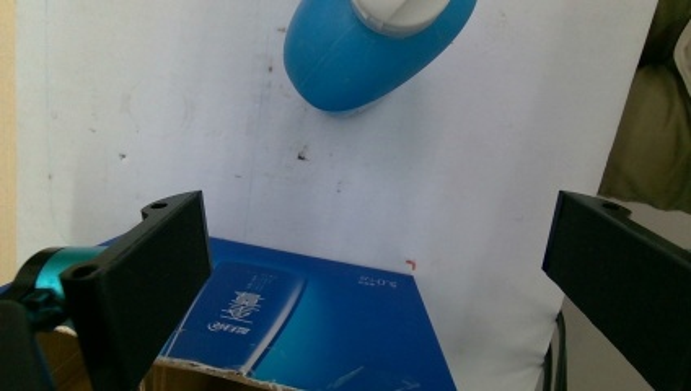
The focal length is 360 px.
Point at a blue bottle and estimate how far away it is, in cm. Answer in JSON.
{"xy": [359, 56], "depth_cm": 12.7}
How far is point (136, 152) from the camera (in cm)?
30.3
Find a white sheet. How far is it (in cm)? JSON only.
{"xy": [457, 163], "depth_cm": 30.2}
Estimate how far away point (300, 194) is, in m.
0.308
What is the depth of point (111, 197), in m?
0.311
